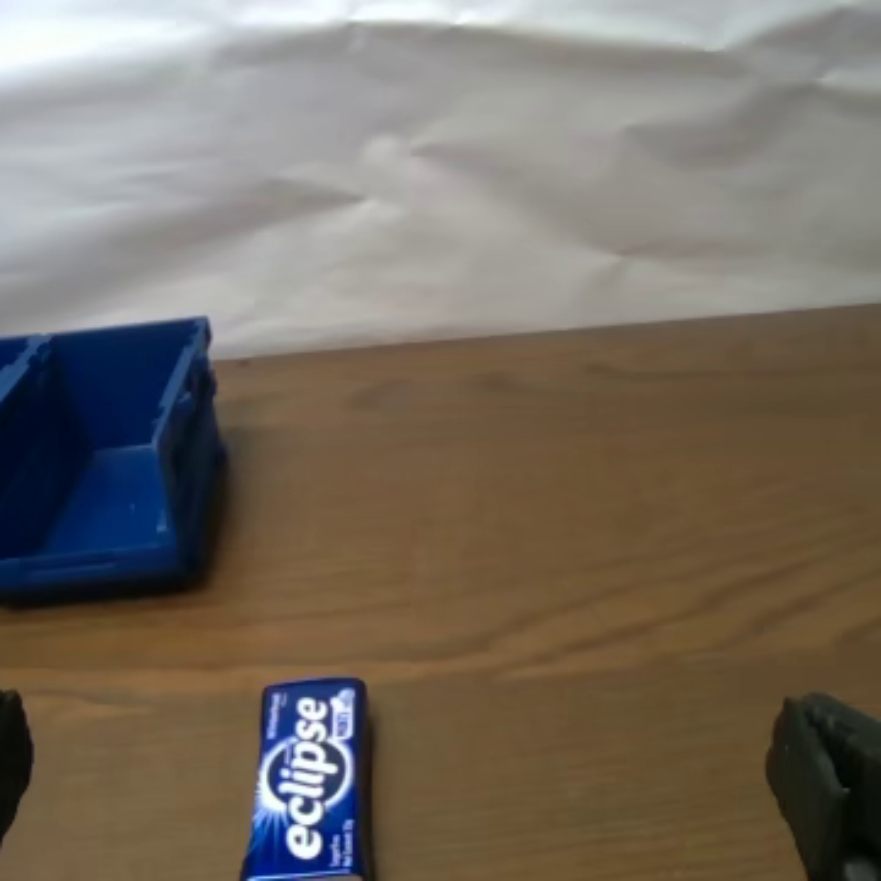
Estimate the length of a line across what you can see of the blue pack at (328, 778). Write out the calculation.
Actual span: about 3.6 cm
Opposite edges: (258, 780), (368, 778)
Span in pixels = sqrt((368 - 258)^2 + (780 - 778)^2) = 110 px
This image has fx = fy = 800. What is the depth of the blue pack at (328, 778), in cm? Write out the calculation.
Depth = focal length * actual span / span in pixels = 800 * 3.6 / 110 = 26.2 cm
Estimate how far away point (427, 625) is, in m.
0.352
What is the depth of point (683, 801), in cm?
27.0
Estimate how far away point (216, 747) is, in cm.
30.3
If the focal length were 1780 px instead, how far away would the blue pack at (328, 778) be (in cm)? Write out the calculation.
Depth = focal length * actual span / span in pixels = 1780 * 3.6 / 110 = 58.3 cm
